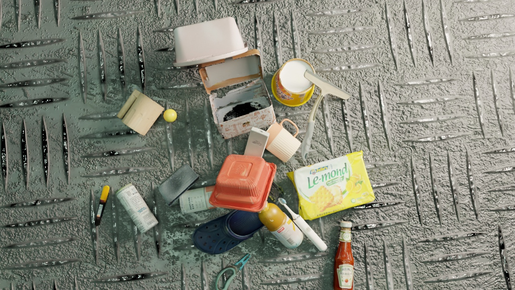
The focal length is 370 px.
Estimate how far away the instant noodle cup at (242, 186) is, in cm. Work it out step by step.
Edge pixels: (251, 155), (236, 209)
Physical size parallel to the image plane ≈ 15.9 cm
Size in the image = √((251 - 236)² + (209 - 155)²) = 56 px
Depth = focal length · physical size / size in the image = 370 · 15.9 / 56 = 105.1 cm
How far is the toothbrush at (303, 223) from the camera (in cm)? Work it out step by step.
Edge pixels: (278, 198), (325, 250)
Physical size parallel to the image plane ≈ 20.8 cm
Size in the image = √((325 - 278)² + (250 - 198)²) = 70 px
Depth = focal length · physical size / size in the image = 370 · 20.8 / 70 = 109.9 cm
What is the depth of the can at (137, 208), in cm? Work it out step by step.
Edge pixels: (122, 187), (150, 229)
Physical size parallel to the image plane ≈ 14.9 cm
Size in the image = √((150 - 122)² + (229 - 187)²) = 50 px
Depth = focal length · physical size / size in the image = 370 · 14.9 / 50 = 110.3 cm
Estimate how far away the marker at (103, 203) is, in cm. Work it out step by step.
Edge pixels: (106, 185), (97, 226)
Physical size parallel to the image plane ≈ 12.7 cm
Size in the image = √((106 - 97)² + (226 - 185)²) = 42 px
Depth = focal length · physical size / size in the image = 370 · 12.7 / 42 = 111.9 cm
